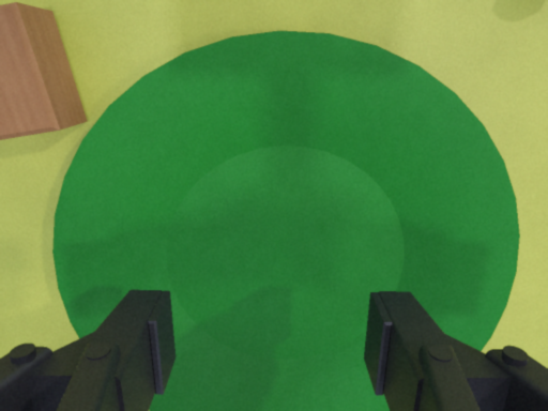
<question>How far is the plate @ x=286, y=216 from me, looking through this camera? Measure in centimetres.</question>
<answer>approximately 13.9 centimetres</answer>
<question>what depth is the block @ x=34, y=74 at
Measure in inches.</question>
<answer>approximately 4.2 inches</answer>
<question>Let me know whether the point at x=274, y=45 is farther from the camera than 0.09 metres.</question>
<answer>yes</answer>
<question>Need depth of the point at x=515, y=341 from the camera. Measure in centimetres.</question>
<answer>approximately 16.3 centimetres</answer>
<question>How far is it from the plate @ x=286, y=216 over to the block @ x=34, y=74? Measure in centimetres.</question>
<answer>approximately 8.6 centimetres</answer>
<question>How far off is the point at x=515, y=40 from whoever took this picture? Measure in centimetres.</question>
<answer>approximately 12.4 centimetres</answer>
